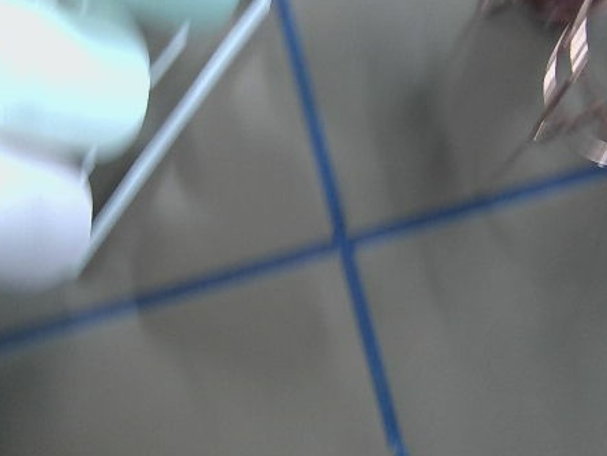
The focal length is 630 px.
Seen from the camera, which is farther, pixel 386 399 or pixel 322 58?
pixel 322 58

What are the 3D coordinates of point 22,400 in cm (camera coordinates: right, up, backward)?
(-19.3, -11.9, -44.1)

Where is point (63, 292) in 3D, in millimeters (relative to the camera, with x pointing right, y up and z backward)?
(-164, -45, -443)

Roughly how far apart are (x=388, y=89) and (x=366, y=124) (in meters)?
0.027

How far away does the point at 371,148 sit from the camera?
41.8 centimetres

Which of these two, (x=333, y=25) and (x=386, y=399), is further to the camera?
(x=333, y=25)

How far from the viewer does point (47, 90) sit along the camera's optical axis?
11.99 inches

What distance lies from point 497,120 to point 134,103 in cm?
22.3

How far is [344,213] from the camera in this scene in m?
0.417

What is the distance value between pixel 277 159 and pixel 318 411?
0.169 m

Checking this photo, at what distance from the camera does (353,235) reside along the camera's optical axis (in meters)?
0.414

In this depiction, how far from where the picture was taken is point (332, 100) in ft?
1.393

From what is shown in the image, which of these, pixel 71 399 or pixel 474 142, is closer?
pixel 474 142

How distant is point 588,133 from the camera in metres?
0.396

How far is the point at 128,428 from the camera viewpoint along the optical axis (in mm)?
427

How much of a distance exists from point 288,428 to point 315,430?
1.8 centimetres

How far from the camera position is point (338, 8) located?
1.410 ft

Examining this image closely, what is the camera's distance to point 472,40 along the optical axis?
0.413 m

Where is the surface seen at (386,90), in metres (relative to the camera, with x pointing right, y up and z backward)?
(0.055, 0.090, -0.419)

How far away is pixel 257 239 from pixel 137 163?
0.098 meters

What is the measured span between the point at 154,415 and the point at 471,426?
209mm
